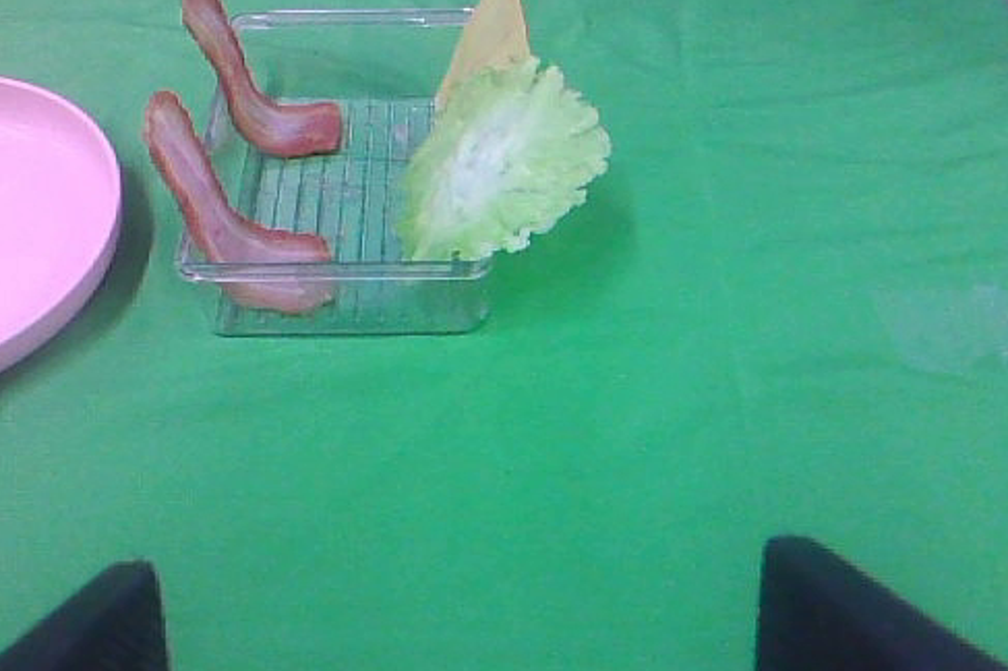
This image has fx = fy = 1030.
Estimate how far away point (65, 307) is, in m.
0.448
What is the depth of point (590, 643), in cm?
36.5
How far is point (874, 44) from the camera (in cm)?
59.4
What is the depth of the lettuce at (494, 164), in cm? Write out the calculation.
Actual size ≈ 10.2 cm
Edge pixels: (402, 240), (580, 95)
Size in pixels = √((580 - 402)² + (240 - 95)²) = 230 px
Depth = focal length · actual size / size in pixels = 1030 · 10.2 / 230 = 45.7 cm
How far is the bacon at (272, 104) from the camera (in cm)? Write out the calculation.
Actual size ≈ 9.6 cm
Edge pixels: (182, 17), (322, 152)
Size in pixels = √((322 - 182)² + (152 - 17)²) = 194 px
Depth = focal length · actual size / size in pixels = 1030 · 9.6 / 194 = 51.0 cm
